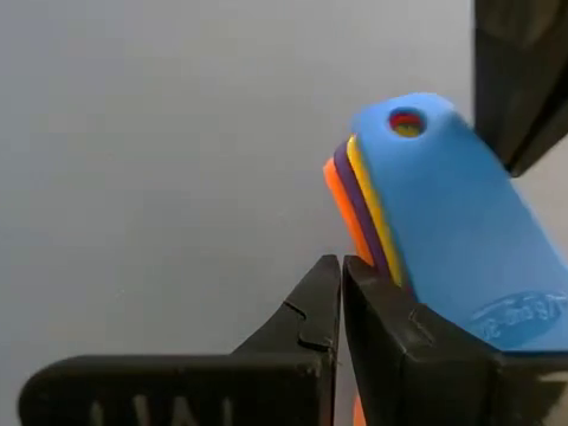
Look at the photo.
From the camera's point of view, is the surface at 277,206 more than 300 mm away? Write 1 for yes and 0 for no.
0
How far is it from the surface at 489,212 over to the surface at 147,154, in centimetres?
14.0 cm.
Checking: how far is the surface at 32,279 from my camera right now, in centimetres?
16.4 cm.
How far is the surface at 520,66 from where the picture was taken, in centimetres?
8.7 cm.
